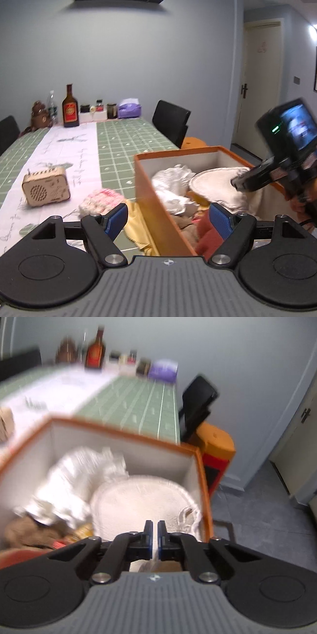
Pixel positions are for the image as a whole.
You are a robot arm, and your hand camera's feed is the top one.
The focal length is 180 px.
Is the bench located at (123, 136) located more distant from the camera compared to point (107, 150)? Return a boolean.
true

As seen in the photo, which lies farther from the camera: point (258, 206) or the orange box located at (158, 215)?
point (258, 206)

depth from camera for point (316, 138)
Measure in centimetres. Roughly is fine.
14 cm

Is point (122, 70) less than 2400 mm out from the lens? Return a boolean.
true

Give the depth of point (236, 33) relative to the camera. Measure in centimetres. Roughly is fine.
118 cm

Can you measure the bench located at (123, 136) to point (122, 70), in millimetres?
554 mm

